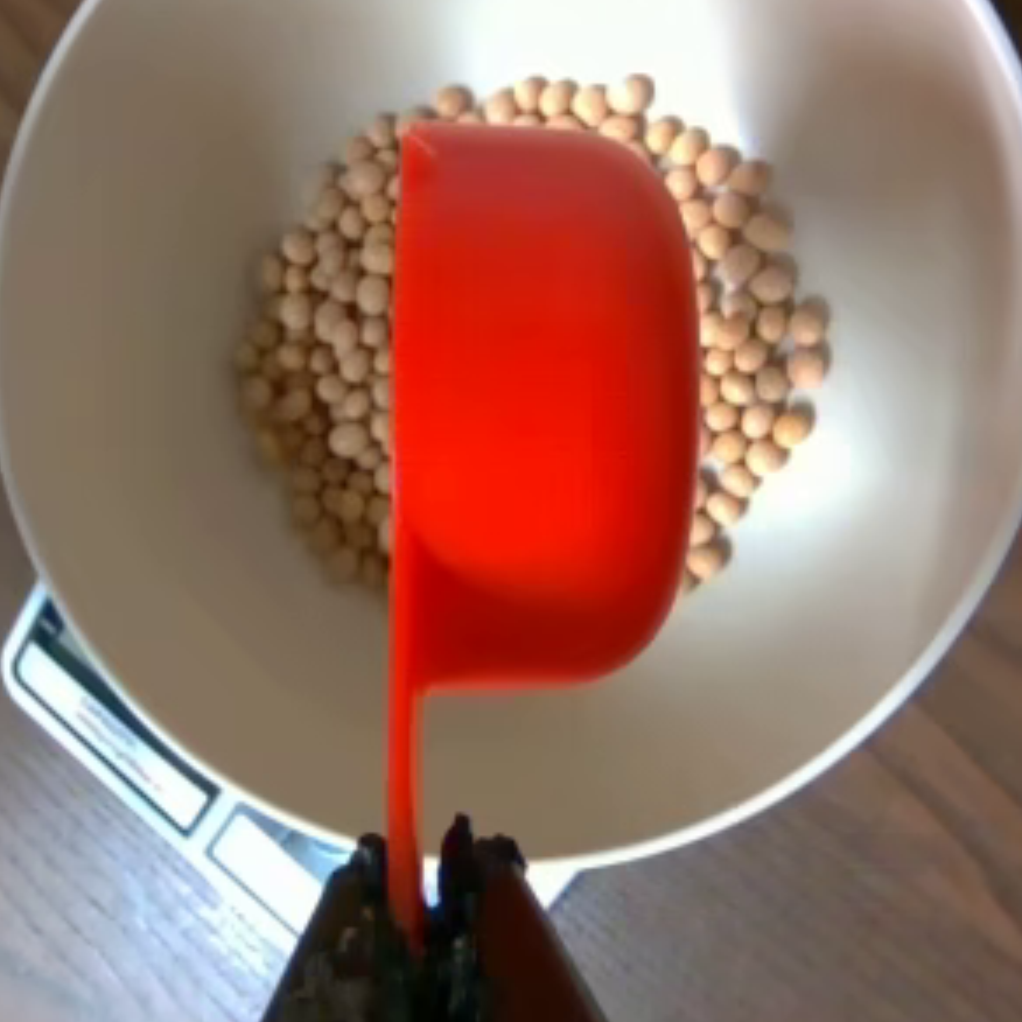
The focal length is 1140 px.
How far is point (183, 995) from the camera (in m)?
0.320
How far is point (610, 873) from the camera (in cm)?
27.7
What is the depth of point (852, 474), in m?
0.200
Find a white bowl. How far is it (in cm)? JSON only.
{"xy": [274, 22], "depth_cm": 20.5}
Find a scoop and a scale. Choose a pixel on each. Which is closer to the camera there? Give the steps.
Scoop: pixel (547, 285), depth ≈ 9.2 cm
Scale: pixel (267, 862), depth ≈ 28.8 cm
Depths: 9.2 < 28.8
Closer to the camera: scoop
